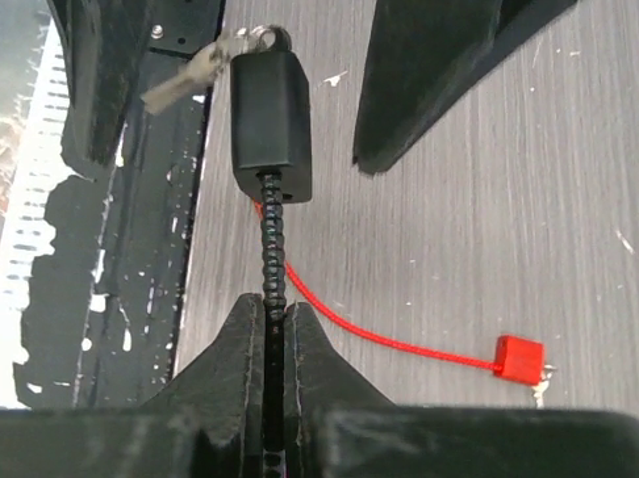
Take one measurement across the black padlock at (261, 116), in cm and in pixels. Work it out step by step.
True span ≈ 1.9 cm
Edge pixels: (232, 117), (309, 115)
Span in the image = sqrt((309 - 232)^2 + (117 - 115)^2) = 77 px
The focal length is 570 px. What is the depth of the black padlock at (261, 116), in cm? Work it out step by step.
Depth = focal length * true span / span in the image = 570 * 1.9 / 77 = 14.1 cm
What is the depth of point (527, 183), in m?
0.495
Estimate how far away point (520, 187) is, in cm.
49.2
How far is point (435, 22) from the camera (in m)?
0.161
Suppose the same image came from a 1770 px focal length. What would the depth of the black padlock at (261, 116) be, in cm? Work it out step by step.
Depth = focal length * true span / span in the image = 1770 * 1.9 / 77 = 43.7 cm
